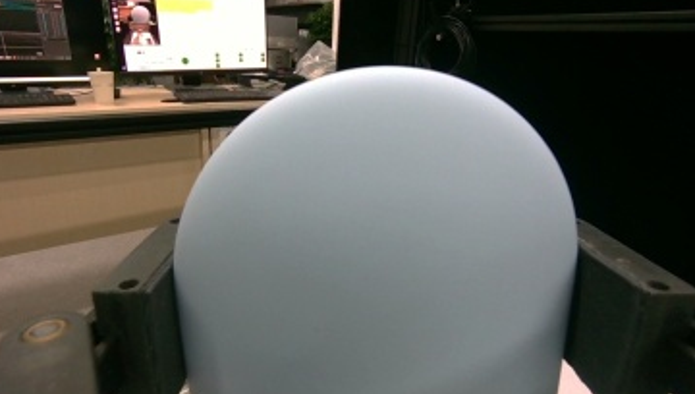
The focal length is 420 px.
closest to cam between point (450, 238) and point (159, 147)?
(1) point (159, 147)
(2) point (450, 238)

(2)

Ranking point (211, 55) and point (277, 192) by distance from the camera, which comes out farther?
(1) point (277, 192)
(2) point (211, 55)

(2)

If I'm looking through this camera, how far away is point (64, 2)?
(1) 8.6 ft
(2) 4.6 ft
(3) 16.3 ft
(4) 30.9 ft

(2)

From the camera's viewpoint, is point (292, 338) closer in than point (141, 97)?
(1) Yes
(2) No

(1)

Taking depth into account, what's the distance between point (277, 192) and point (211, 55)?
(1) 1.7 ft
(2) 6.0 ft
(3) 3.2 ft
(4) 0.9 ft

(2)

